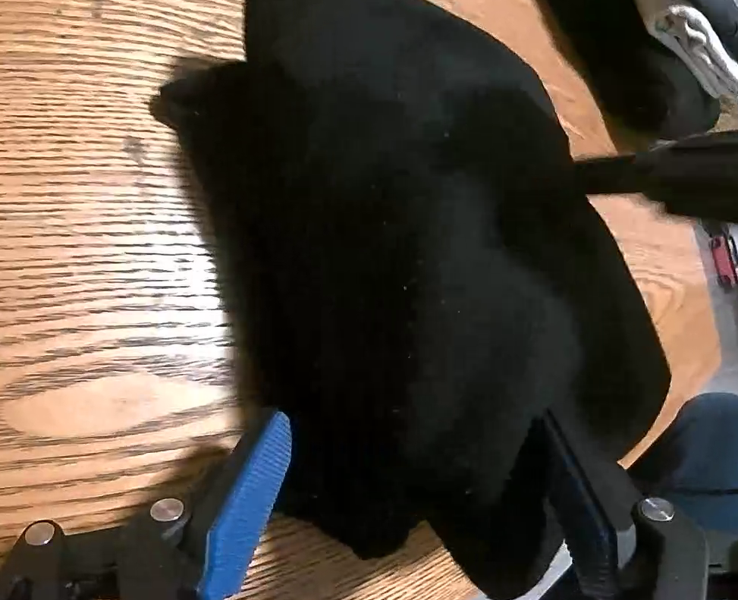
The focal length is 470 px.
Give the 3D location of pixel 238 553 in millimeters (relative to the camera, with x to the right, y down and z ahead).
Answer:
(-25, 46, 75)

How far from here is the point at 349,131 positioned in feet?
0.427

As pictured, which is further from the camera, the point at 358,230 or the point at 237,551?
the point at 358,230

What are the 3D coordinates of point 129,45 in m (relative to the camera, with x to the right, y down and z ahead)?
(-0.095, -0.097, 0.144)

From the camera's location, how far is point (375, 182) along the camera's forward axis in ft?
0.422

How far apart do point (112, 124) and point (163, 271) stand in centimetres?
5.7

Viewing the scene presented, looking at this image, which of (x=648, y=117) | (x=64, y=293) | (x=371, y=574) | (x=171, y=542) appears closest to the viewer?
(x=171, y=542)

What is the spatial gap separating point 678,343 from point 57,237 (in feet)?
1.905

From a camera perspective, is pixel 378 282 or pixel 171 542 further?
pixel 378 282

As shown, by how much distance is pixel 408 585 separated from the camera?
179mm

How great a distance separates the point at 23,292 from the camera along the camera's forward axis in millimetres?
114

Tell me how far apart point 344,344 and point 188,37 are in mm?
143

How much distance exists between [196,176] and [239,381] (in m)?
0.074

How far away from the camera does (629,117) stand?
44.6cm

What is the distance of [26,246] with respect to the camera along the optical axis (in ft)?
0.382

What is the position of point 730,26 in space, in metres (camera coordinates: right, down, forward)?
(0.397, -0.310, 0.337)

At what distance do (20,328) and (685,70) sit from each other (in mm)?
601

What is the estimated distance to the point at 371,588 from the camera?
0.169m

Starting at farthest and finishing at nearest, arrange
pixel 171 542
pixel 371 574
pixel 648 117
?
pixel 648 117 → pixel 371 574 → pixel 171 542

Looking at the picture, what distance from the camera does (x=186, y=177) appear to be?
0.153 m

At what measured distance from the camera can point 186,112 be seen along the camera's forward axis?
15.6 centimetres

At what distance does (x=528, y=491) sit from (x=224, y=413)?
9.7cm
